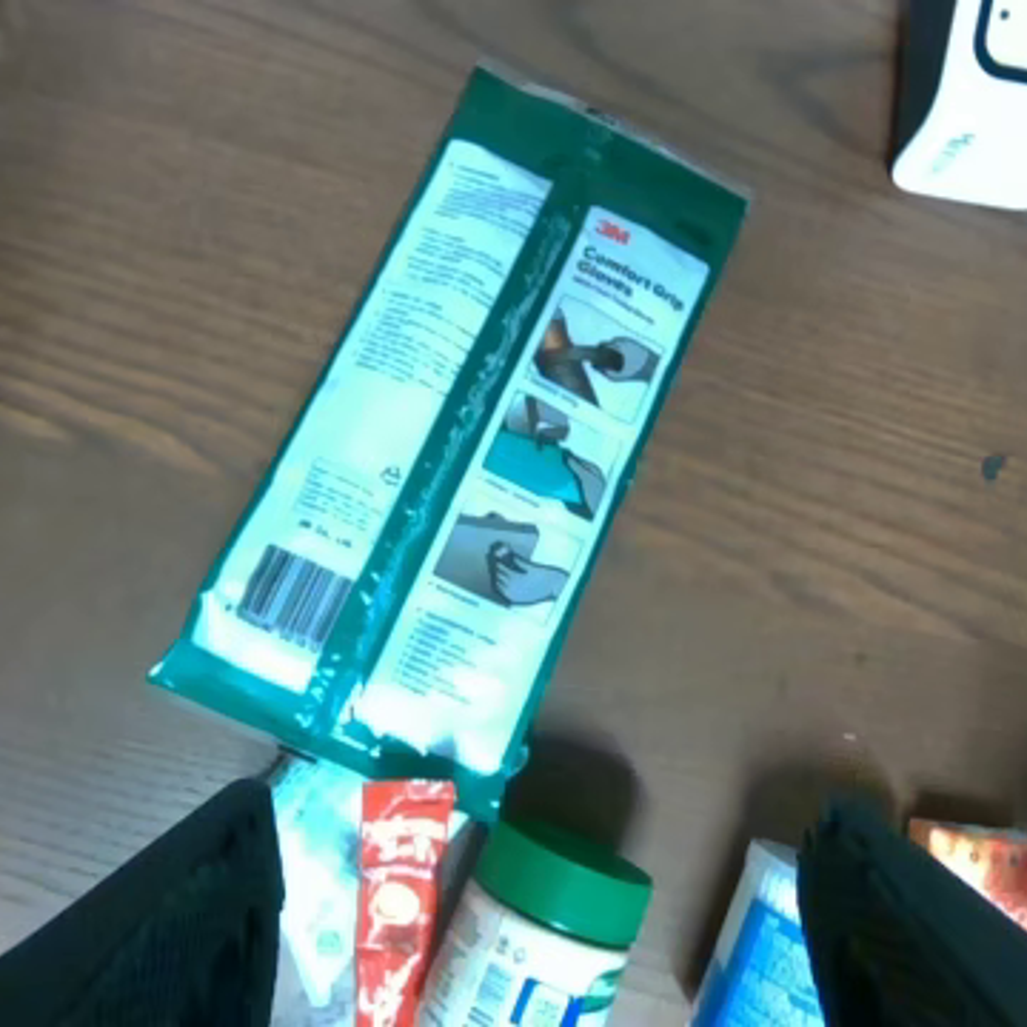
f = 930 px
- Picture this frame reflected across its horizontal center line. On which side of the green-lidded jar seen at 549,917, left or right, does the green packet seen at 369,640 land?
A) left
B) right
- A
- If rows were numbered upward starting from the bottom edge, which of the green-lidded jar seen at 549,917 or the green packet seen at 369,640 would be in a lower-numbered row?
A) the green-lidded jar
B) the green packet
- A
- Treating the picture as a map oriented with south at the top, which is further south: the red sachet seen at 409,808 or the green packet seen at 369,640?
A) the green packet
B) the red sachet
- A
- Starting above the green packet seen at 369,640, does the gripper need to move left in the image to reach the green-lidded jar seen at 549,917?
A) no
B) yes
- A
